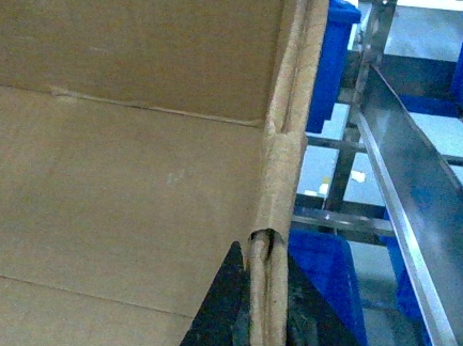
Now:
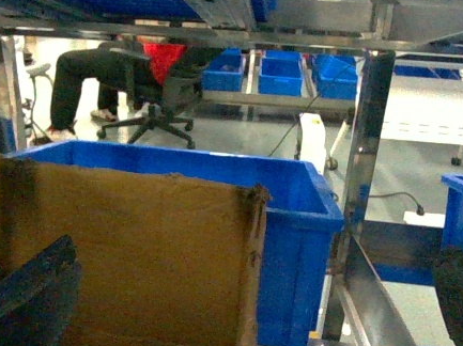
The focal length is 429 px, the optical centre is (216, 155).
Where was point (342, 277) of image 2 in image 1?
[359, 105]
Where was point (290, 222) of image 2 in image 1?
hidden
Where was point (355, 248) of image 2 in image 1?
[373, 76]
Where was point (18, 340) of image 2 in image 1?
on the gripper
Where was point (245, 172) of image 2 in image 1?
hidden
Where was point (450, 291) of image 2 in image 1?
on the gripper
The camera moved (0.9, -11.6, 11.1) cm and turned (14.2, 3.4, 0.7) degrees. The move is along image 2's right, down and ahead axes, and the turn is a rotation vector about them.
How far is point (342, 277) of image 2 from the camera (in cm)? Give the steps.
Same point in image 1: (359, 105)
Lens distortion: small
With the camera's turn undone = (359, 105) rotated by (-14.2, -3.4, -0.7) degrees = (331, 210)
Shift in y = 210 - 277 = -67 px
Pixels from centre = 210 - 155 = 55 px
Depth = (focal length * move down - pixels from centre * move ahead) / shift = (429 * (-11.6) - 55 * 11.1) / (-67) = (-4976.4 - 610.5) / (-67) = -5586.9 / (-67) = 83.4 cm
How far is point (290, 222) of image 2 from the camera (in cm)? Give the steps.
Same point in image 1: hidden, so can't triangulate
Depth ≈ 47.6 cm
